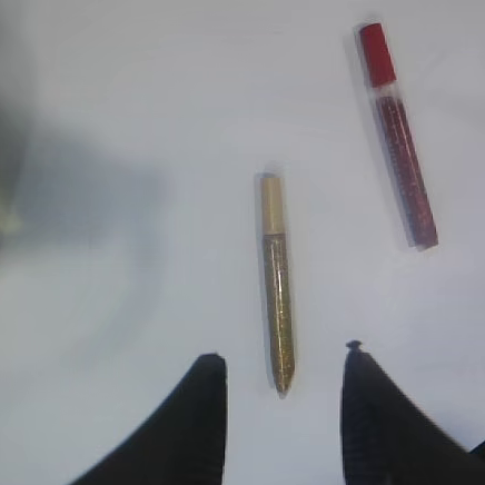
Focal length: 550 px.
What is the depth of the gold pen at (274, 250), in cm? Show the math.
Real size ≈ 12.8 cm
Opposite edges: (269, 173), (285, 393)
Size in pixels = √((285 - 269)² + (393 - 173)²) = 221 px
Depth = focal length × real size / size in pixels = 550 × 12.8 / 221 = 31.9 cm
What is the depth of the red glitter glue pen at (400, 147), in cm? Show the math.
Real size ≈ 12.9 cm
Opposite edges: (368, 24), (427, 247)
Size in pixels = √((427 - 368)² + (247 - 24)²) = 231 px
Depth = focal length × real size / size in pixels = 550 × 12.9 / 231 = 30.7 cm
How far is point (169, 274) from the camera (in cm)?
32.1
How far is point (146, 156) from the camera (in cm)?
31.1
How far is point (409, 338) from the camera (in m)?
0.338
